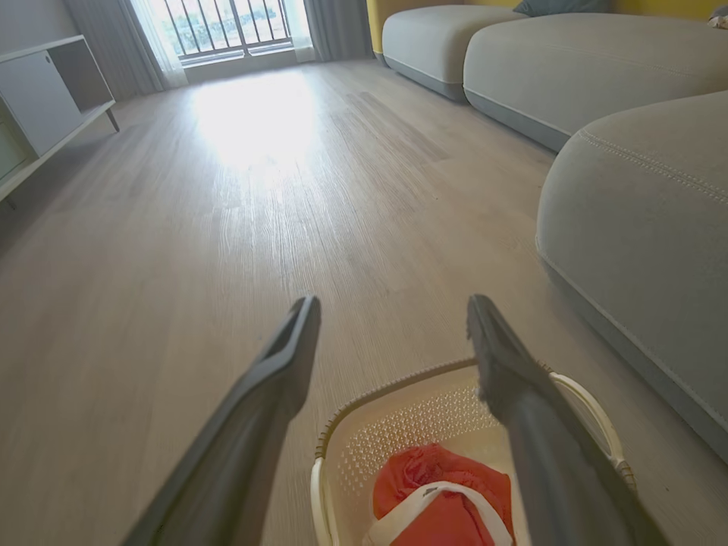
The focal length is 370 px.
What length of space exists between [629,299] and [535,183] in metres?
0.694

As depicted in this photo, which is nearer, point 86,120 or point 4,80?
point 4,80

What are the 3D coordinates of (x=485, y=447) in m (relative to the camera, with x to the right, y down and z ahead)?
(0.168, 0.243, 0.506)

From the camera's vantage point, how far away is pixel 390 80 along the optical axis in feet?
7.629

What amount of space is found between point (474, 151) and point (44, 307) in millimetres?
1348

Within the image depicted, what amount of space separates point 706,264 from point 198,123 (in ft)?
7.660

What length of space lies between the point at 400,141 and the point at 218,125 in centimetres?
111.4

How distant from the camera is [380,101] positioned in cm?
197.4

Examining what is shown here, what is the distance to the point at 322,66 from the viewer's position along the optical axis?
9.797 feet

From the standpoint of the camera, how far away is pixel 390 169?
1293mm

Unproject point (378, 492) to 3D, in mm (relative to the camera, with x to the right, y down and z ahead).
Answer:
(16, 252, 431)

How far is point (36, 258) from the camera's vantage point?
119.9cm

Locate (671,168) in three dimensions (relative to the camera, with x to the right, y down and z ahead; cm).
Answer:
(35.7, -12.2, 38.8)

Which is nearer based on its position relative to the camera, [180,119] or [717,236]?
[717,236]

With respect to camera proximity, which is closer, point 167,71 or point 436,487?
point 436,487

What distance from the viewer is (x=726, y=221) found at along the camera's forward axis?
32.8 cm

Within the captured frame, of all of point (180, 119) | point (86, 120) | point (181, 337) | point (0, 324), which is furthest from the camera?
point (180, 119)

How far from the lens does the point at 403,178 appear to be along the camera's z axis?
1.221 m

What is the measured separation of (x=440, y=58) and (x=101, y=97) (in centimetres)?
178.4

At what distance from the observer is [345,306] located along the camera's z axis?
79.4 cm

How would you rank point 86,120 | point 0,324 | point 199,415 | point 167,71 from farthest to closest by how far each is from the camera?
point 167,71 > point 86,120 > point 0,324 > point 199,415

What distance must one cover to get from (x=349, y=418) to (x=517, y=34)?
136.3 centimetres

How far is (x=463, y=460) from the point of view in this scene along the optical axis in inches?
17.56
